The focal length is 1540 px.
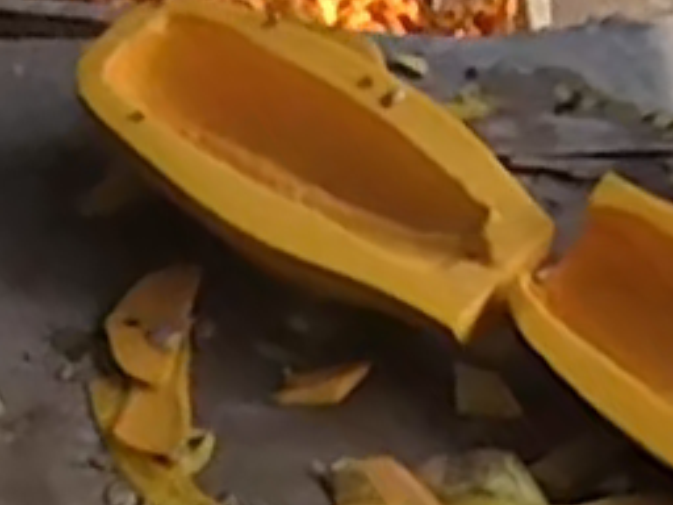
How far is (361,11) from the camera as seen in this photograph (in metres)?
1.327

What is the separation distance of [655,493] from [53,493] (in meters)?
0.248

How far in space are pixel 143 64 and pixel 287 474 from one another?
233 mm

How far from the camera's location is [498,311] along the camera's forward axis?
2.272 feet

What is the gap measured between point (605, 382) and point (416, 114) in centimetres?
17.0

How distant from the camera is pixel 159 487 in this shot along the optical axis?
2.064 feet

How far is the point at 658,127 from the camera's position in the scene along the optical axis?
0.872 m

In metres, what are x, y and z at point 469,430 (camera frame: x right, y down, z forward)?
(0.058, 0.078, 0.673)

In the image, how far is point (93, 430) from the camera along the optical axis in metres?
0.654

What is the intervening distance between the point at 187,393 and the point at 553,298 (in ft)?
0.575

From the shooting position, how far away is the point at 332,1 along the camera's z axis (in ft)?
4.405

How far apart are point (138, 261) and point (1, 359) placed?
0.088 metres

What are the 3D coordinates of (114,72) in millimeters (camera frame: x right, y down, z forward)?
(-109, -88, 756)

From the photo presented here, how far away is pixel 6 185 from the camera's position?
0.780 metres

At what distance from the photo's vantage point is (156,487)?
0.629 m

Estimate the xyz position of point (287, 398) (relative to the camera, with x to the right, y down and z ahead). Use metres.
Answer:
(-0.021, 0.064, 0.674)

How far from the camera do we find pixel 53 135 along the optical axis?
2.648ft

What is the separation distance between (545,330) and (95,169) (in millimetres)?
259
